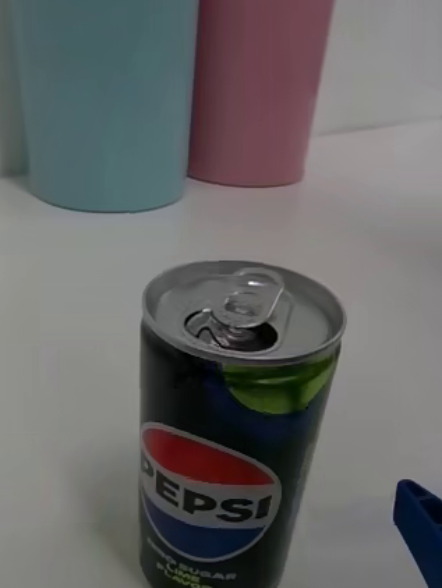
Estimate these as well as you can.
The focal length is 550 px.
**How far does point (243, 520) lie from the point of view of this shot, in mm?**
roughly 145 millimeters

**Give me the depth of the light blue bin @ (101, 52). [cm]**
roughly 42.9 centimeters

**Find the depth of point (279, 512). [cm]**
roughly 14.9 centimeters

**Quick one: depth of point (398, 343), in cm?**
roughly 33.0 centimeters

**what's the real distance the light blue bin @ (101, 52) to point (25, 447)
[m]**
roughly 0.320 meters

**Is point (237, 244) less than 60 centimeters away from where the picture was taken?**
yes

